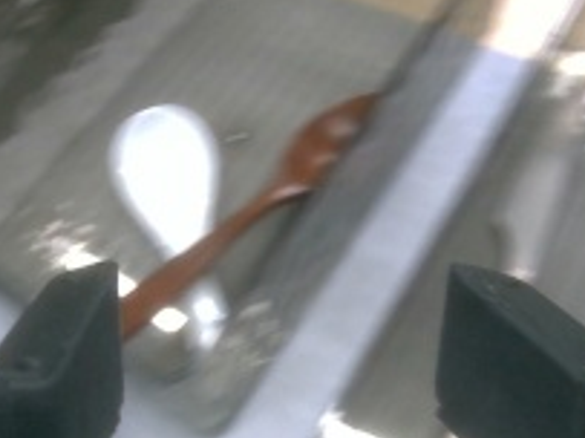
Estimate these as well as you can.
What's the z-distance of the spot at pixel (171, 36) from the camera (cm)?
34.7

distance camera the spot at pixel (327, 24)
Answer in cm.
34.6

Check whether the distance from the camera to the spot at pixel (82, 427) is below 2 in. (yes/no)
no

